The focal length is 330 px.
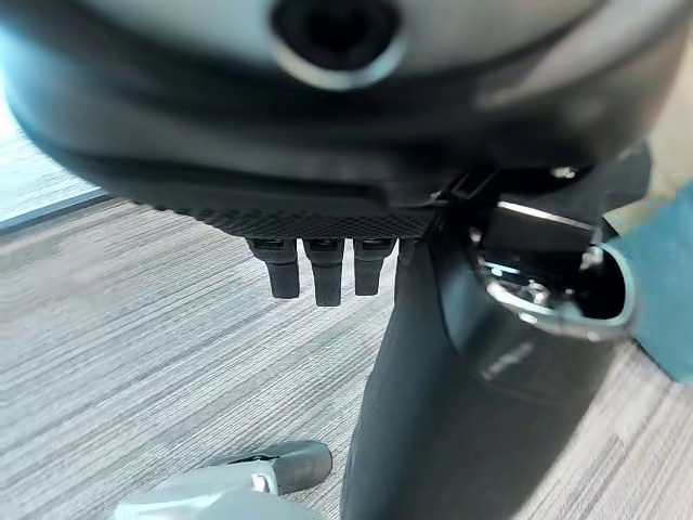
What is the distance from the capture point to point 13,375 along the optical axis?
0.469 metres

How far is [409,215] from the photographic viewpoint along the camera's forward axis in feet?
0.238

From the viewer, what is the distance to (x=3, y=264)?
51.8 centimetres

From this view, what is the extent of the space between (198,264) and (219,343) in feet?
0.494

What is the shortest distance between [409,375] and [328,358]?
0.530 metres

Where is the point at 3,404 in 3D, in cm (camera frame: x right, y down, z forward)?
(-50.6, 18.5, 45.2)

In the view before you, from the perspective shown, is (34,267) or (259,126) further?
(34,267)

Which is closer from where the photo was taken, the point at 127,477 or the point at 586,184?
the point at 586,184

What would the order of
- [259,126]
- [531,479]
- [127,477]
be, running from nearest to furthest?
[259,126] → [531,479] → [127,477]

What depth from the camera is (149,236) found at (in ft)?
1.935

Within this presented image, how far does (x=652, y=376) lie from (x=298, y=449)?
0.809m

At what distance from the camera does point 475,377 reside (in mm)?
64

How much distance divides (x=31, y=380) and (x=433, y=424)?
2.136ft

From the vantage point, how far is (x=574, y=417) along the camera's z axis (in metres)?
0.066

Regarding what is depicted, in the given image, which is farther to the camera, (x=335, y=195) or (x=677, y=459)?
(x=677, y=459)

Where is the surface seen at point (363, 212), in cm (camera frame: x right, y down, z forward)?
(0.0, -1.3, 6.9)

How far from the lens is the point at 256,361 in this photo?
553mm

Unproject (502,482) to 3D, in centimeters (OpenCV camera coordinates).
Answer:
(3.2, 4.8, 7.6)

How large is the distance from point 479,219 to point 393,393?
0.047 meters

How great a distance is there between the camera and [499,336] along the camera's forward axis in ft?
0.197

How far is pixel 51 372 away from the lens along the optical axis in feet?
1.588

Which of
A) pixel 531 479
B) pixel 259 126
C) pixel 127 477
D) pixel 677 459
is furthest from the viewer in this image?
pixel 677 459

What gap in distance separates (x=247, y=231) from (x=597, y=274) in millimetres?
79
